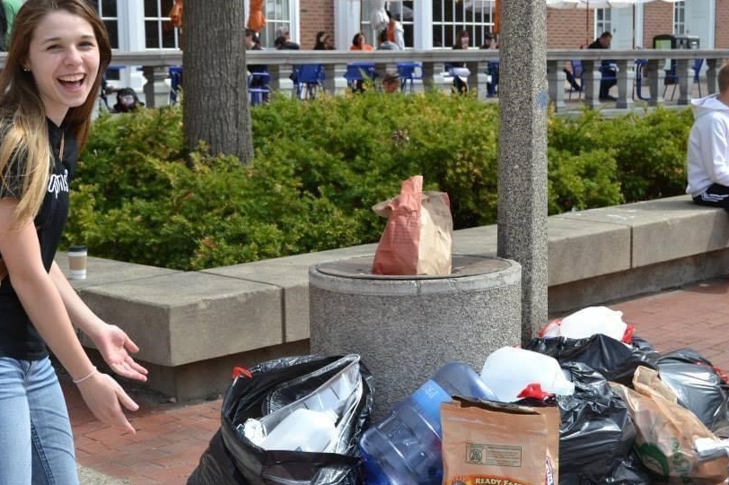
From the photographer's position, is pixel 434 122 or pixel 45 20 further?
pixel 434 122

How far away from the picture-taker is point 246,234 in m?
7.07

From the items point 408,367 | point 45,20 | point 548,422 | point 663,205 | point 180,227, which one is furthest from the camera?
point 663,205

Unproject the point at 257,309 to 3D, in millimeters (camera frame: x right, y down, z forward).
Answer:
(-520, 326, 5741)

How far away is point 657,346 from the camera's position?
6.82 meters

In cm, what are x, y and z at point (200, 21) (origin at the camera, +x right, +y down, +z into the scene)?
(-111, -150, 805)

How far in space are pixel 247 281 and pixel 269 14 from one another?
666 inches

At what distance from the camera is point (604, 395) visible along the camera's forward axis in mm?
4097

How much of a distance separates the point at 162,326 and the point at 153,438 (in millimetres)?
512

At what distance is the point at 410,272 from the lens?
4462 millimetres

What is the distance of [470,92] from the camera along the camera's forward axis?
1104 centimetres

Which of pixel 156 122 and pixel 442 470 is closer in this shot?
pixel 442 470

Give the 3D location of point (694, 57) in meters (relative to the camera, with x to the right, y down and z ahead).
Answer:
(5.40, -3.03, 19.46)

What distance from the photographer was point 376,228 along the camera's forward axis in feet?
25.4

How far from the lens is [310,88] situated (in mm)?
15857

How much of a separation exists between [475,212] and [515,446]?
5172mm

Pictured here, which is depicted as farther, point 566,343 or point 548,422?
point 566,343

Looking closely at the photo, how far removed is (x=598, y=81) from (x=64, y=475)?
16.2 metres

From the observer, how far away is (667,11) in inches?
1269

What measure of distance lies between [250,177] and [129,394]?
234cm

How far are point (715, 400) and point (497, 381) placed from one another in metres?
1.17

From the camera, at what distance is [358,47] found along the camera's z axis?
2057 cm

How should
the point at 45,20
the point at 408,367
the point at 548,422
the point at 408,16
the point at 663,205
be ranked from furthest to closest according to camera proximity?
the point at 408,16, the point at 663,205, the point at 408,367, the point at 548,422, the point at 45,20
